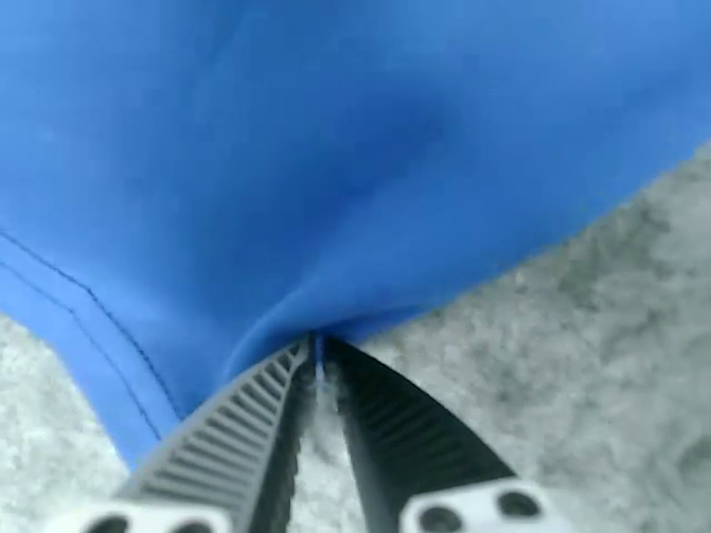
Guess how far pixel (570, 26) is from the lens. Approximately 101 millimeters.
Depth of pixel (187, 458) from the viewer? Approximately 86 millimeters.
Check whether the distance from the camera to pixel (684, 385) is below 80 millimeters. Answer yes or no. No.
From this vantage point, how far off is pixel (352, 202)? Approximately 114 millimeters.
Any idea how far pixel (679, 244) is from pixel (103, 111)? Approximately 133 millimeters.
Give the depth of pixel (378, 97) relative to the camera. Approximately 110 millimeters.
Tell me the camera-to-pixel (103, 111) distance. Approximately 115 millimeters.
